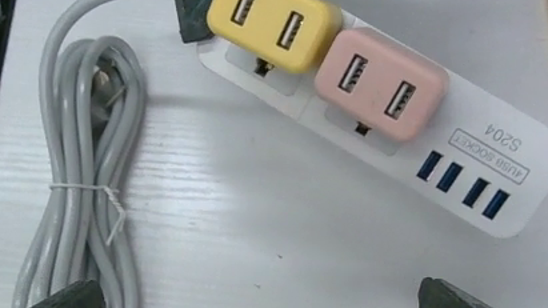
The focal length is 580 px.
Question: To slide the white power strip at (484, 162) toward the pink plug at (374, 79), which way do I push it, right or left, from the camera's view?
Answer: left

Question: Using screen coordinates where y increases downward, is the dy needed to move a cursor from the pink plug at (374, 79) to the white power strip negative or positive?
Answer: positive

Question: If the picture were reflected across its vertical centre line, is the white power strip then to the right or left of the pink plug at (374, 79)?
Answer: left

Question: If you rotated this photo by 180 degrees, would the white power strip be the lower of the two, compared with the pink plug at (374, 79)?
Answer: no

